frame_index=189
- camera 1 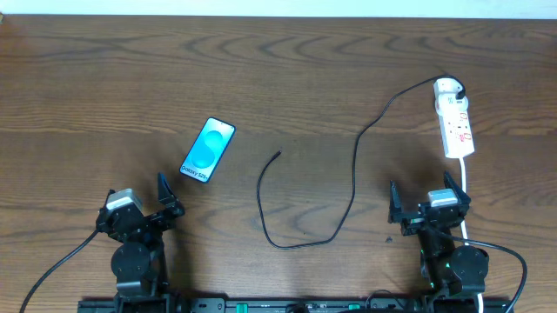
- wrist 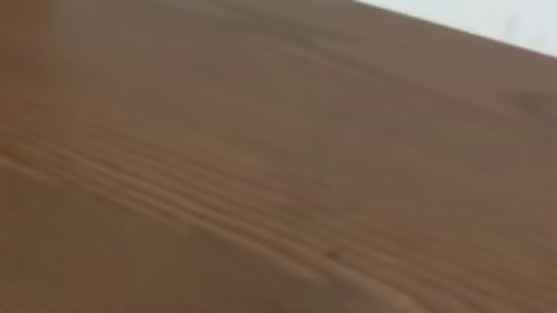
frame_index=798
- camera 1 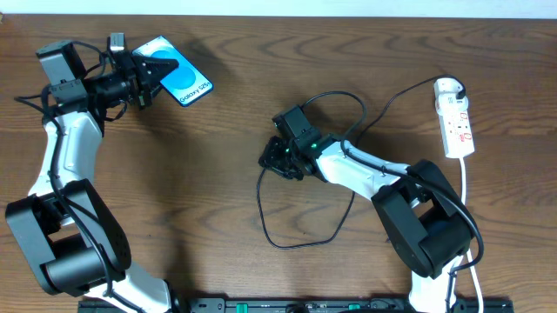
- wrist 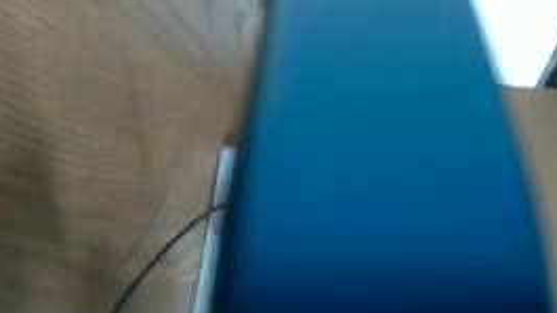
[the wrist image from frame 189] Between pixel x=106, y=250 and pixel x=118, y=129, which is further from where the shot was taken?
Looks like pixel x=118, y=129.
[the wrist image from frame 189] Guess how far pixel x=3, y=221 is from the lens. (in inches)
About 13.9 inches.
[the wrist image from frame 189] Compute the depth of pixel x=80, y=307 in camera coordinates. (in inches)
Roughly 12.4 inches.
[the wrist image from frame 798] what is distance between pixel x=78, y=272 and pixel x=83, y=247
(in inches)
Somewhere around 0.7 inches.
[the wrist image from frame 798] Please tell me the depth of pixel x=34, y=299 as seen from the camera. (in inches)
The depth is 17.3 inches.
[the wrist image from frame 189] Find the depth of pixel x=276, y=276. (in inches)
The depth is 13.3 inches.
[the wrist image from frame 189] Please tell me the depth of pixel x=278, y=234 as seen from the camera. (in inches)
Estimated at 14.3 inches.
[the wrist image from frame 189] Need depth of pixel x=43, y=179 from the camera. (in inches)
Roughly 15.1 inches from the viewpoint.
